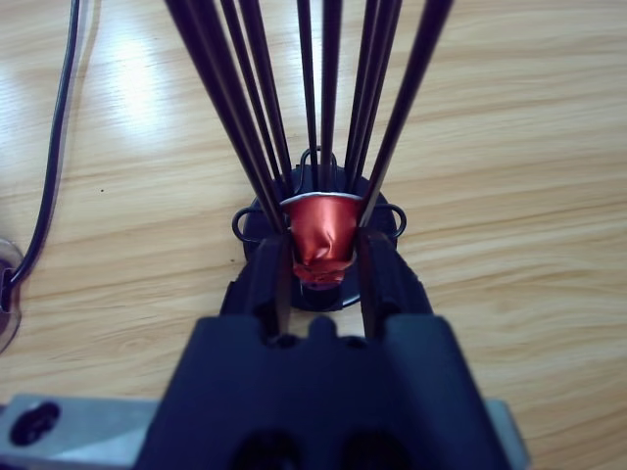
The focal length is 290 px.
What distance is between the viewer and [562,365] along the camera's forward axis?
19.5cm

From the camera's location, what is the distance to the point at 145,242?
0.21 metres

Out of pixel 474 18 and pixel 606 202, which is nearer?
pixel 606 202

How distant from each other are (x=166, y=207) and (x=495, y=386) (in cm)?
26.5

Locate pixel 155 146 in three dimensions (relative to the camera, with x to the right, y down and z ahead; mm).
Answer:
(-135, -83, 235)

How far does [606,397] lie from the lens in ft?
0.62

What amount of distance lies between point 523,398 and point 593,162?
200 millimetres

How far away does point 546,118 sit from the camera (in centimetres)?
24.7

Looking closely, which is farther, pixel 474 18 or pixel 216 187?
pixel 474 18

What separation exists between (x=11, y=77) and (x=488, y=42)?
449 mm

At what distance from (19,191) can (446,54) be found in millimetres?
381

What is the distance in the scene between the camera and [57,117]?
9.33 inches

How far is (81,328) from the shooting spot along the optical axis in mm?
196

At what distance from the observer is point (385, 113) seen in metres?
0.25

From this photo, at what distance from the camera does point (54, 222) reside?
21.7 cm

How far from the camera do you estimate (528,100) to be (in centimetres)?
25.2

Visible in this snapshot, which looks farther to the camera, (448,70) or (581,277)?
(448,70)

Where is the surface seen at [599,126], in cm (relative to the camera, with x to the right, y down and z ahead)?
(24.2, -10.7, 24.6)

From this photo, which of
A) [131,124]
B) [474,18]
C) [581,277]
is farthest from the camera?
[474,18]

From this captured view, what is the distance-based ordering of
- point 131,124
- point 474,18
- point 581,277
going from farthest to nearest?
point 474,18 > point 131,124 > point 581,277

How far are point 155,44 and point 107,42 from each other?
4.8cm

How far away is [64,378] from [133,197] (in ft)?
0.43

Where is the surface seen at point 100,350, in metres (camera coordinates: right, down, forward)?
(-0.148, 0.068, 0.193)
